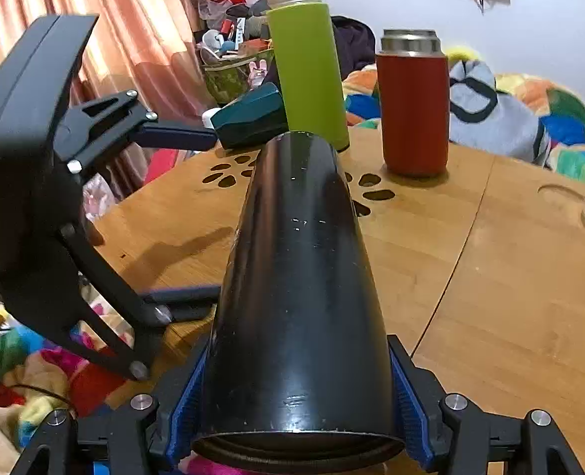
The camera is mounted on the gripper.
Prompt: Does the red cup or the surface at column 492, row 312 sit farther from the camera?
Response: The red cup.

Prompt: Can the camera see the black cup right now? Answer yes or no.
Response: Yes.

